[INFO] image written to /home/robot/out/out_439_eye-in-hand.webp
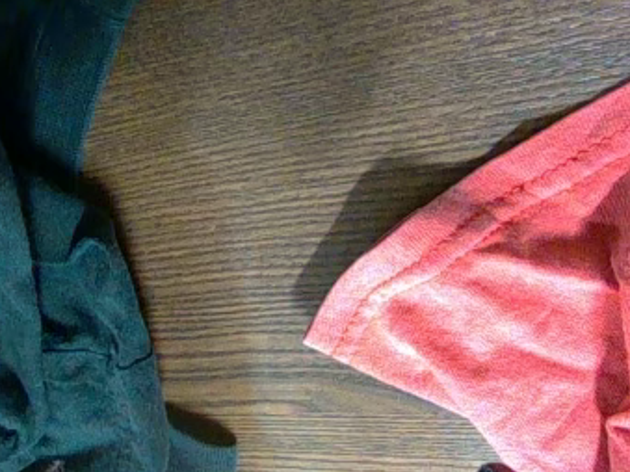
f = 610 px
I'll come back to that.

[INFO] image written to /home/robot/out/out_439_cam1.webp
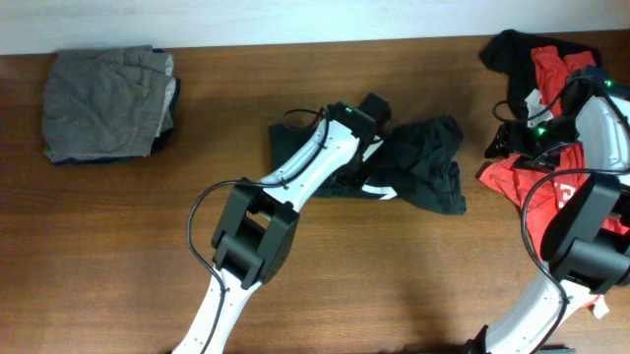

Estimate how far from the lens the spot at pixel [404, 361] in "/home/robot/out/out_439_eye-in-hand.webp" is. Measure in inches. about 6.5 inches
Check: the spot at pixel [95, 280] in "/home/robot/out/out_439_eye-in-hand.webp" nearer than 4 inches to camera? nope
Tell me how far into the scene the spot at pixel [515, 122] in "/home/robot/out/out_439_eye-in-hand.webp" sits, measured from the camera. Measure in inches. about 5.8 inches
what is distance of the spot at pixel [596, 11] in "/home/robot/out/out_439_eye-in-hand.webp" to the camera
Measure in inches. about 5.4 inches
